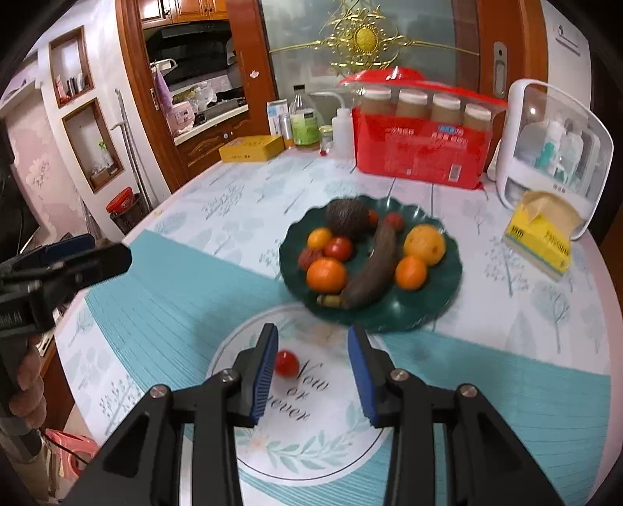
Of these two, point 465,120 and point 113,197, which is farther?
point 113,197

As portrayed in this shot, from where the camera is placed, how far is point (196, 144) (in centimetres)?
123.4

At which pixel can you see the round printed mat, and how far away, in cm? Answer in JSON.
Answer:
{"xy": [311, 440], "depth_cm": 17.8}

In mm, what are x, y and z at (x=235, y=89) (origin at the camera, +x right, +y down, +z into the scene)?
(-646, -1489, 1496)

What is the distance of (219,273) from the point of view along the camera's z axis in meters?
0.332

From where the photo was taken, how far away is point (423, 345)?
22.6 cm

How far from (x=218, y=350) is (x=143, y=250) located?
0.319 meters

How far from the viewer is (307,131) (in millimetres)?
559

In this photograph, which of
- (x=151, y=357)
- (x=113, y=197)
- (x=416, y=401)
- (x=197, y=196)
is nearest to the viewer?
(x=416, y=401)

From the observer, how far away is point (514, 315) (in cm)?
22.2

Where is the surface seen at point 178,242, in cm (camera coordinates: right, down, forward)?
(-25.6, -4.9, 40.1)

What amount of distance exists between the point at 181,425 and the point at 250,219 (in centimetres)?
38.5

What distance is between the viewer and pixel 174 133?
43.52 inches

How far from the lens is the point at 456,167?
0.383m

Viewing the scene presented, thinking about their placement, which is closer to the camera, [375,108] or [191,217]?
[375,108]

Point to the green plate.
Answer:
(444,307)

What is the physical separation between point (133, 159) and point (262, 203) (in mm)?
1307

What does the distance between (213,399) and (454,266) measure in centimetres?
29.2

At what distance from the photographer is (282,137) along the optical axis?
0.618 meters
